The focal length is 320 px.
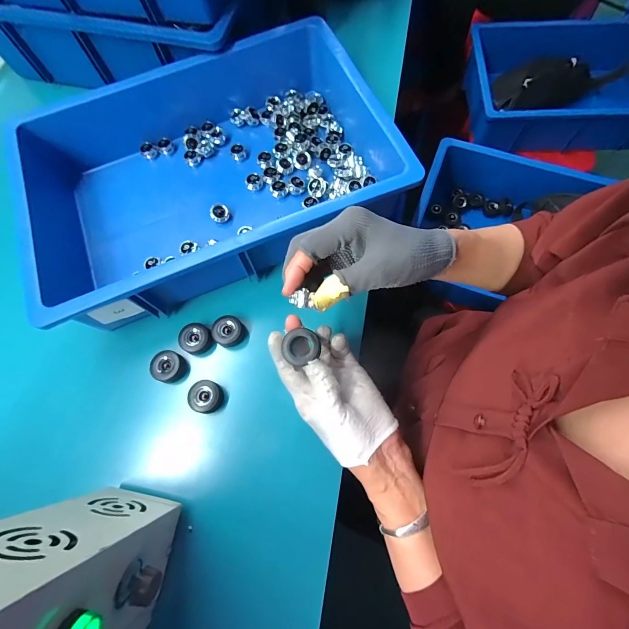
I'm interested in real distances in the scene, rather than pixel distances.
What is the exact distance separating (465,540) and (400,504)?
0.069 metres

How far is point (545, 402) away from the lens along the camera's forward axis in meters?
0.218

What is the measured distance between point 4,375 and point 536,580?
620 millimetres

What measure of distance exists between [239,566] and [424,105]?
1.249 meters

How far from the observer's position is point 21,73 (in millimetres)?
580

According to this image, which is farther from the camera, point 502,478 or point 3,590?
point 502,478

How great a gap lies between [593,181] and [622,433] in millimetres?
632

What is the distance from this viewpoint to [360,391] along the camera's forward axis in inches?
13.07

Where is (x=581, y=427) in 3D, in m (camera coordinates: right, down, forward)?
(0.166, 0.071, 0.196)

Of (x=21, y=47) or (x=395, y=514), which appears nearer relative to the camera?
(x=395, y=514)

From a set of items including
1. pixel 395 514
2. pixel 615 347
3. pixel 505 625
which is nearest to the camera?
pixel 615 347

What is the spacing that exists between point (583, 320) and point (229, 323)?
0.341 m

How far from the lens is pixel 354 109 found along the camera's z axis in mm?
487

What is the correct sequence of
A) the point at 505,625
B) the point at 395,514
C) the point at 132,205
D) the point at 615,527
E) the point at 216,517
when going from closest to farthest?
the point at 615,527 → the point at 505,625 → the point at 395,514 → the point at 216,517 → the point at 132,205

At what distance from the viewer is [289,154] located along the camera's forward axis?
48.3cm

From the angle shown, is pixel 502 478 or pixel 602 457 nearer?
pixel 602 457

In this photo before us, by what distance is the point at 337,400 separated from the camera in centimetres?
30.2

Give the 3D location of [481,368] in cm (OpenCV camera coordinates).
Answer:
(16.0, 5.2, 30.4)

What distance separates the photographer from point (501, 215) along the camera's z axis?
0.697 m

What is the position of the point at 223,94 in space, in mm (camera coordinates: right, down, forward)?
(-137, -328, 503)

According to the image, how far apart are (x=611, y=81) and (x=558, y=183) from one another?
40.6 centimetres

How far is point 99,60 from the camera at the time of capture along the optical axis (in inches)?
19.96

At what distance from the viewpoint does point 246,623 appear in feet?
1.193
